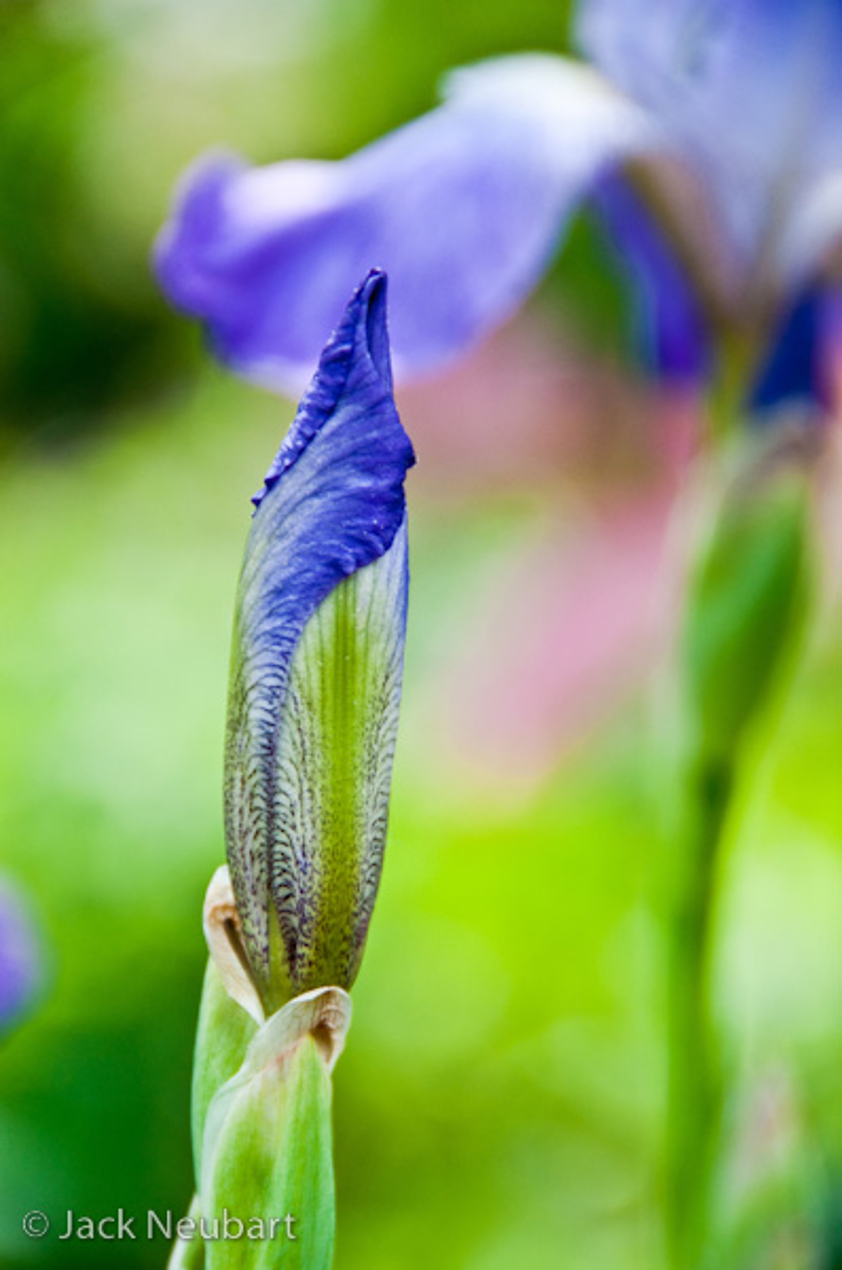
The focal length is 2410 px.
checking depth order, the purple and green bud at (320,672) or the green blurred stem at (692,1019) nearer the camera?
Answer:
The purple and green bud
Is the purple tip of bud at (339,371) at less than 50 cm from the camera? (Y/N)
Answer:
Y
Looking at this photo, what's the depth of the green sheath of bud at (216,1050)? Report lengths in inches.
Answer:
8.6 in
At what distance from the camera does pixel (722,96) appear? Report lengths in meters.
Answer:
0.354 m
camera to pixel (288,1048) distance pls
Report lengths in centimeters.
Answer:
21.0 cm
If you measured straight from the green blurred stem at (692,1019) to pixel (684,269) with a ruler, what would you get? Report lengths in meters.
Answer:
0.112 m
